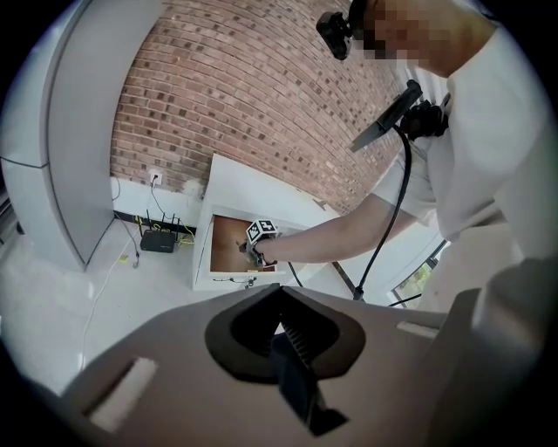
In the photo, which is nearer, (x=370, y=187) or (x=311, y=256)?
(x=311, y=256)

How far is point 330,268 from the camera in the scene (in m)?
1.882

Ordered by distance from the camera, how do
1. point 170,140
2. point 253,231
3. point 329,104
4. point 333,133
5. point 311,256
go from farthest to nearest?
point 333,133
point 329,104
point 170,140
point 253,231
point 311,256

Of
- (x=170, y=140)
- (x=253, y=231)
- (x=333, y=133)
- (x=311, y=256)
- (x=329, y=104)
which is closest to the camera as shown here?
(x=311, y=256)

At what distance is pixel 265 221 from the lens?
461 millimetres

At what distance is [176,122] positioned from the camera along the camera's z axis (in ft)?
1.902

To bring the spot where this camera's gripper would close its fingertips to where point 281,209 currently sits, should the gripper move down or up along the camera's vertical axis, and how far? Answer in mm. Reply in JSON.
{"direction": "up", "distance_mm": 115}

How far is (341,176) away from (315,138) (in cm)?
57.7

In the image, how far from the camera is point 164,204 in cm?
84.7

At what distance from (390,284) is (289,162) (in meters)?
1.937

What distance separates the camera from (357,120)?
95.4cm

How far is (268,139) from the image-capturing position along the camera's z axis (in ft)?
2.840

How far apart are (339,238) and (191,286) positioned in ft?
3.171

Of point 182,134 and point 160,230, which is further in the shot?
point 160,230

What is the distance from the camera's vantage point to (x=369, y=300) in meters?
1.497

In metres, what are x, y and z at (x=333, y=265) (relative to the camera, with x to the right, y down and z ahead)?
(0.887, 0.714, 1.998)

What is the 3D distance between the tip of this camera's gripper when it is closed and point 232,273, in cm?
36.2

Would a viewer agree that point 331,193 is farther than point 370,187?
No

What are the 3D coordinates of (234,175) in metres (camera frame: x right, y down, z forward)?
(-0.224, -0.235, 0.630)

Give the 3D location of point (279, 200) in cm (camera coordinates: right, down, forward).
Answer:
(0.2, -11.8, 70.4)

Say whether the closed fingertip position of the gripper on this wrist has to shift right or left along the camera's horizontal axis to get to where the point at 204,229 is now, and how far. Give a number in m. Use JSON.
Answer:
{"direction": "left", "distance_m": 0.323}

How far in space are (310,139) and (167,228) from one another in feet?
4.677

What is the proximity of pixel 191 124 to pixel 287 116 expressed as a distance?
25.61 inches

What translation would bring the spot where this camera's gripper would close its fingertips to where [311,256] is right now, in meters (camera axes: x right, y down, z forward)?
(0.078, 0.037, 0.225)

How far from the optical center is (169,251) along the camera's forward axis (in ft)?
2.720

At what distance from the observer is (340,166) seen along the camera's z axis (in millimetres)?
1245

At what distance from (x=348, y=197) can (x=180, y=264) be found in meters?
1.954
